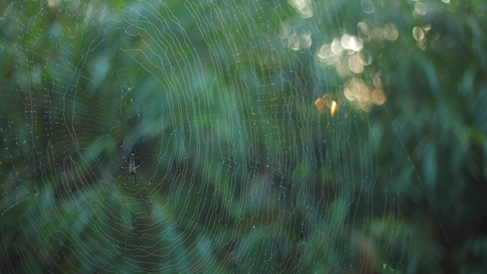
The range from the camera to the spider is 38 in.
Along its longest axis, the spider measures 3 in.
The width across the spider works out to 2 in.
